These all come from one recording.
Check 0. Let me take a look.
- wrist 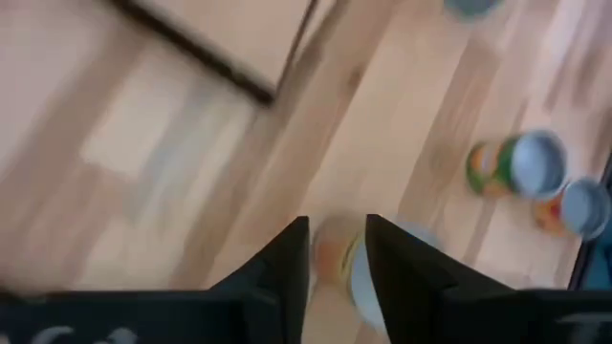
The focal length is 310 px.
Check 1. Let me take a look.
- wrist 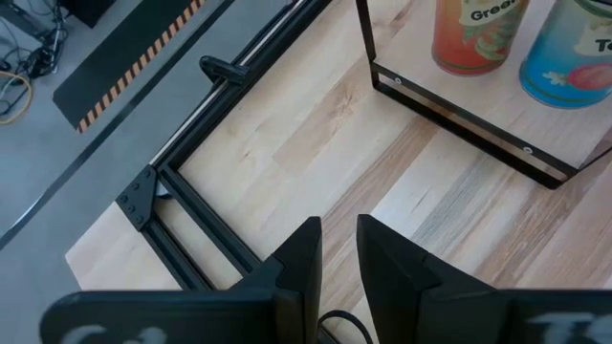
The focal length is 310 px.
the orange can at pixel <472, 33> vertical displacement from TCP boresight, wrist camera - up 7.7 cm
